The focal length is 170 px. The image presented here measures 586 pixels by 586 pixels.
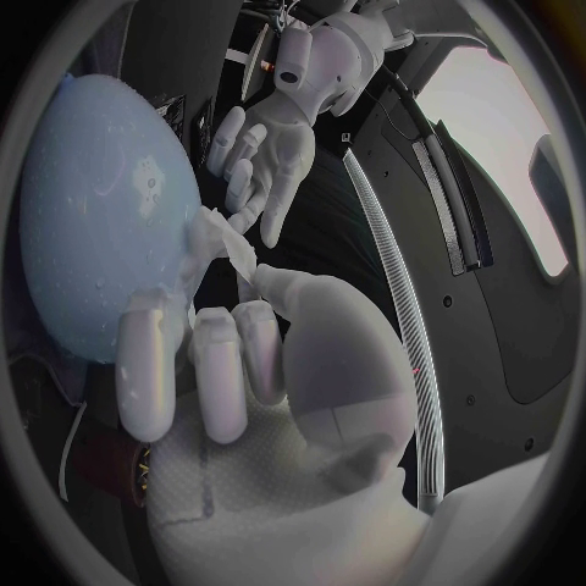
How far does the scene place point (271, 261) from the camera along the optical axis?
34.67 inches
